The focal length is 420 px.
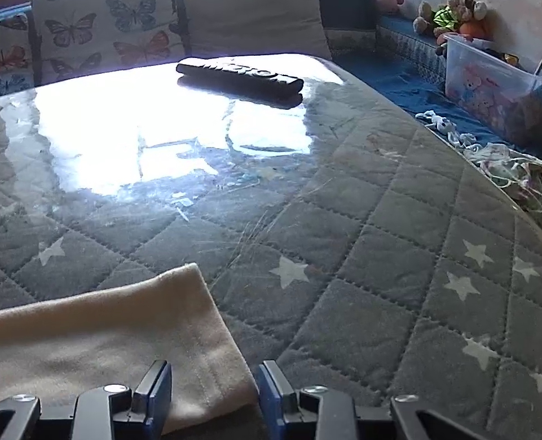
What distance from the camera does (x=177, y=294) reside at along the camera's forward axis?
0.18m

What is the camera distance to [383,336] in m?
0.20

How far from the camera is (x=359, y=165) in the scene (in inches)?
13.04

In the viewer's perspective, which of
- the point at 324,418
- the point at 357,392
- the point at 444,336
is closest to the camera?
the point at 324,418

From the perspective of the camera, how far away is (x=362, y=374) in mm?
177

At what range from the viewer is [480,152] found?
1.04 m

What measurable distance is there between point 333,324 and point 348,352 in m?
0.02

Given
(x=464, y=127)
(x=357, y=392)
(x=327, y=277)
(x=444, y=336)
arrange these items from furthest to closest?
(x=464, y=127), (x=327, y=277), (x=444, y=336), (x=357, y=392)

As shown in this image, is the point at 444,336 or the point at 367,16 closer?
the point at 444,336

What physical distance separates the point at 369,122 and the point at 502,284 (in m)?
0.23

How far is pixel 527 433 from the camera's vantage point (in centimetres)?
15.1

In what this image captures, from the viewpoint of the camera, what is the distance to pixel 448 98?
1.43 metres

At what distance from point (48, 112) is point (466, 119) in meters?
1.28

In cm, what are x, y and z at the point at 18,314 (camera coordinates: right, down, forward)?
(-12.0, 4.3, 17.1)

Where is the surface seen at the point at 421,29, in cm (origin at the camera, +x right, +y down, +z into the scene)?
(67.3, -84.1, 161.2)

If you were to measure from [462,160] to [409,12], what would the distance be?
1.92m

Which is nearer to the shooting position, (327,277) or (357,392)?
(357,392)

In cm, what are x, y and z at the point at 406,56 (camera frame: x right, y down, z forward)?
(61.2, -72.8, 168.6)

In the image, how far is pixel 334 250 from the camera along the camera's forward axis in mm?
246

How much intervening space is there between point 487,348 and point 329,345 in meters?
0.09

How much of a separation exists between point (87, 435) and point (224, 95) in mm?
424

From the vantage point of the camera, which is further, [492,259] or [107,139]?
[107,139]

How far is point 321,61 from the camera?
0.58 metres
